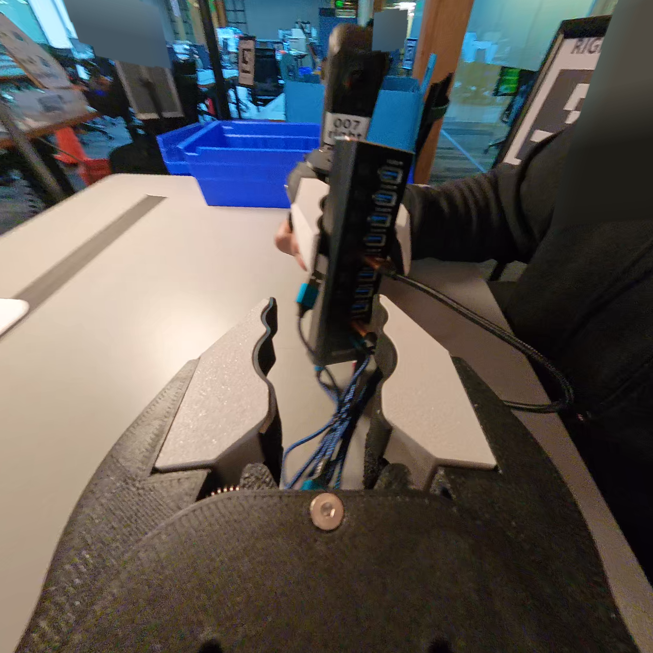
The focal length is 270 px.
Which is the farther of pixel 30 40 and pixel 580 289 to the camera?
pixel 30 40

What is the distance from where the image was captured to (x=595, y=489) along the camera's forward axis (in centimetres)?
20.5

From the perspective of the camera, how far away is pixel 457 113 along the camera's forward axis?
409.9 centimetres

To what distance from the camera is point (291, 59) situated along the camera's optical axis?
855 mm

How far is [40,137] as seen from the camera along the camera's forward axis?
159.7 centimetres

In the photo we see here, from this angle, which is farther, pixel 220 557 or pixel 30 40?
pixel 30 40

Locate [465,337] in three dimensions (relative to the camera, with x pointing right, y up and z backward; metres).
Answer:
(0.157, -0.013, -0.310)

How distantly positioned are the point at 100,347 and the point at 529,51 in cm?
437.5

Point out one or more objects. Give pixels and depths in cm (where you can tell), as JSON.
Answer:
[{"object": "black multi-port USB hub", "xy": [357, 247], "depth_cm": 18.8}, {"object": "black braided cable", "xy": [480, 322]}, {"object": "loose blue-collared USB plug", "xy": [306, 295], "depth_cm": 19.7}, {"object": "grey strip", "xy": [87, 247], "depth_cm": 43.4}]

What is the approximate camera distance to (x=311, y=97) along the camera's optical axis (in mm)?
760

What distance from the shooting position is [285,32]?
4565mm

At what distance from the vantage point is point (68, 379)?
0.873ft

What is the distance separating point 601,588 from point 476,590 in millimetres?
22

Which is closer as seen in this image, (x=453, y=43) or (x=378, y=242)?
(x=378, y=242)

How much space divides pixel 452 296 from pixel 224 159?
1.413 feet

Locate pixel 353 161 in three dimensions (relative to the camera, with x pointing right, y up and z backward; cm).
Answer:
(1.5, 9.3, -15.4)

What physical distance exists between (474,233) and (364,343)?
0.274 metres

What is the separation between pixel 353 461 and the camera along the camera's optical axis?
217mm
